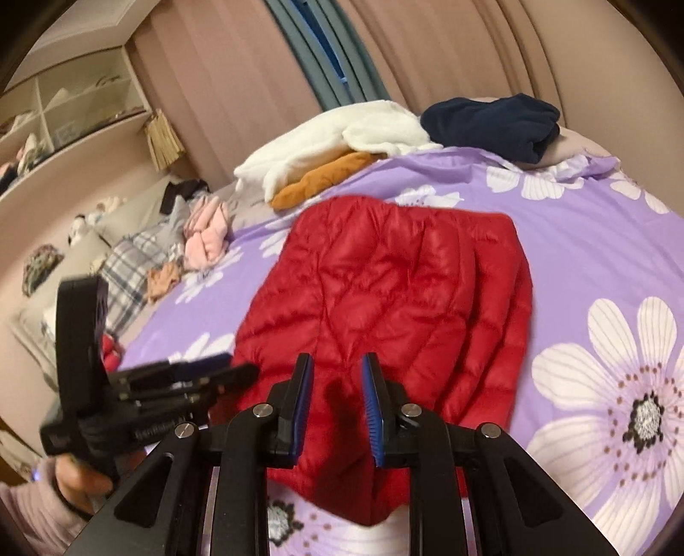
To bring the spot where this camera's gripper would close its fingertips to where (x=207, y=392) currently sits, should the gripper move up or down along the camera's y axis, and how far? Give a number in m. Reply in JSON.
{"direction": "down", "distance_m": 0.027}

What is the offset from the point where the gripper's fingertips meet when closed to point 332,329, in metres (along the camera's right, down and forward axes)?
(-0.007, -0.014, 0.034)

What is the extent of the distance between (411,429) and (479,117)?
603mm

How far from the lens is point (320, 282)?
0.609 ft

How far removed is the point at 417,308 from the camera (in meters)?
0.147

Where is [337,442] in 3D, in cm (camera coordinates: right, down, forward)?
(-0.2, 7.6, 11.9)

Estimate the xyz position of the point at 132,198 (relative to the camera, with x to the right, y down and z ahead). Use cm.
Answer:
(-136.2, -62.0, 123.2)

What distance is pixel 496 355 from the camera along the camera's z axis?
0.501 feet

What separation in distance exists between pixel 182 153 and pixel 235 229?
110.4 cm

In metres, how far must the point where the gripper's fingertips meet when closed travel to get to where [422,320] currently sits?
0.051

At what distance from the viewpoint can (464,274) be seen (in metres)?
0.148

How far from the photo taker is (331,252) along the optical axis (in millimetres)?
185

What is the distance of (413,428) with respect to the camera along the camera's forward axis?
0.234ft

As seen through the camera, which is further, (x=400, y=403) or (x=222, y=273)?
(x=222, y=273)

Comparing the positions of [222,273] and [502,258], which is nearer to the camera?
[502,258]

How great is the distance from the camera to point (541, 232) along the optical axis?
0.900 ft

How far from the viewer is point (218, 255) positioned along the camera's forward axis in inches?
30.98

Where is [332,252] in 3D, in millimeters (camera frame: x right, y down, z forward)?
(-6, -28, 183)

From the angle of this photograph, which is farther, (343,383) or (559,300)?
(559,300)

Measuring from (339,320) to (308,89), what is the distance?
4.731 feet

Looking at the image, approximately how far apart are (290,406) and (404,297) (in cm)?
10.2

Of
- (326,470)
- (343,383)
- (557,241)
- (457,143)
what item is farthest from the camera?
(457,143)

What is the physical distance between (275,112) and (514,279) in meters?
1.536

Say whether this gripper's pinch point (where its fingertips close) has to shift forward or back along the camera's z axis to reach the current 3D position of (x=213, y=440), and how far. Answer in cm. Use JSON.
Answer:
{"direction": "back", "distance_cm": 6.4}

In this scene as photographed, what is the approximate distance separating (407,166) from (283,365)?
0.509m

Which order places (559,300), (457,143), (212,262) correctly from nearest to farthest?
(559,300) < (457,143) < (212,262)

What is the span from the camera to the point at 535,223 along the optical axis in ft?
0.960
